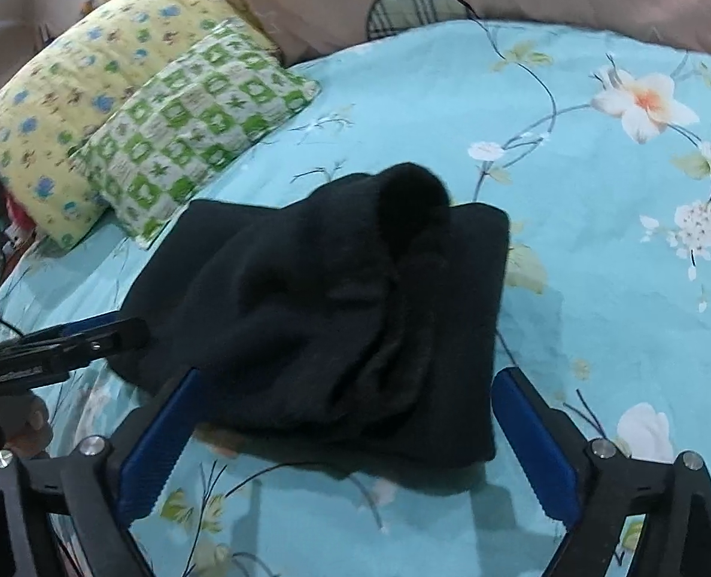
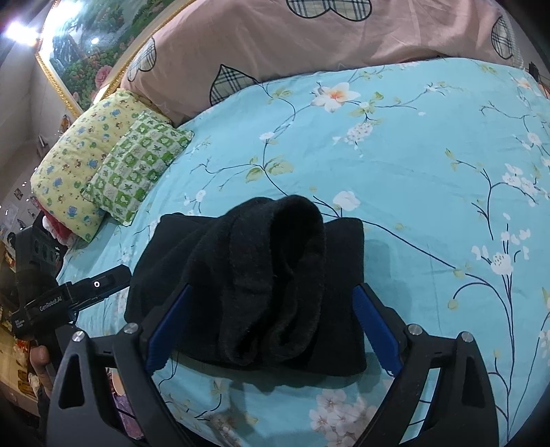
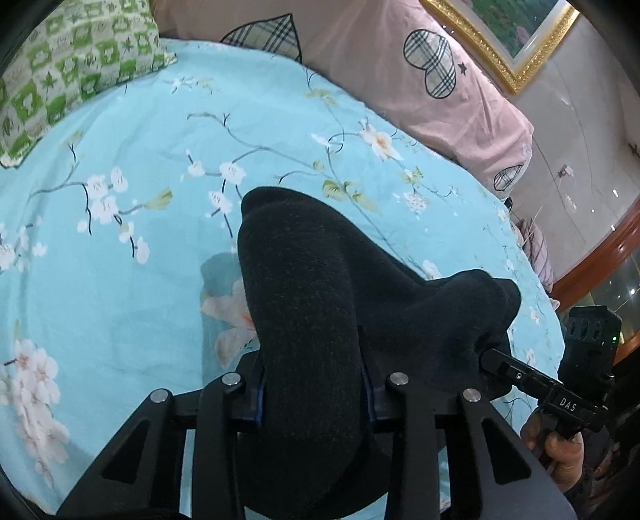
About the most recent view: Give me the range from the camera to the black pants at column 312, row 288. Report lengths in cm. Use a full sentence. The distance between the lens and the black pants at column 312, row 288 is 10 cm.
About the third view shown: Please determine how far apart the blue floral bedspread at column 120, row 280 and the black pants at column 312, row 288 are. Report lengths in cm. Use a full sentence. The direct distance between the blue floral bedspread at column 120, row 280 and the black pants at column 312, row 288 works out to 12 cm.
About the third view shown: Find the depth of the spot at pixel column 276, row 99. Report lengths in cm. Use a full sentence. The estimated depth of the spot at pixel column 276, row 99 from the camera is 33 cm.
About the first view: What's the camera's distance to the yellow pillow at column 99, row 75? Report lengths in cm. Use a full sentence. The yellow pillow at column 99, row 75 is at a depth of 42 cm.
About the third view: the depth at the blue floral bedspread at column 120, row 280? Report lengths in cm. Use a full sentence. From the lens, the blue floral bedspread at column 120, row 280 is about 12 cm away.
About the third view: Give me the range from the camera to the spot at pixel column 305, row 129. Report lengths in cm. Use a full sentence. The distance between the camera and the spot at pixel column 305, row 129 comes out to 33 cm.
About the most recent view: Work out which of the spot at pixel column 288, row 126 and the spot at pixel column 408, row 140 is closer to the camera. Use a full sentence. Between the spot at pixel column 288, row 126 and the spot at pixel column 408, row 140, the one that comes first in depth is the spot at pixel column 288, row 126.
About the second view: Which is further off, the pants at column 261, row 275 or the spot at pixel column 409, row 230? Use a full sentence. Between the pants at column 261, row 275 and the spot at pixel column 409, row 230, the one lying at greater depth is the spot at pixel column 409, row 230.
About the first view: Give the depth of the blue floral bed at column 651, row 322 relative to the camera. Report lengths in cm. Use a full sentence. The blue floral bed at column 651, row 322 appears at a camera distance of 14 cm.
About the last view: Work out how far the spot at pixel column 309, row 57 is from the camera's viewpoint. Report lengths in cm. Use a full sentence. Along the camera's viewing axis, the spot at pixel column 309, row 57 is 37 cm out.
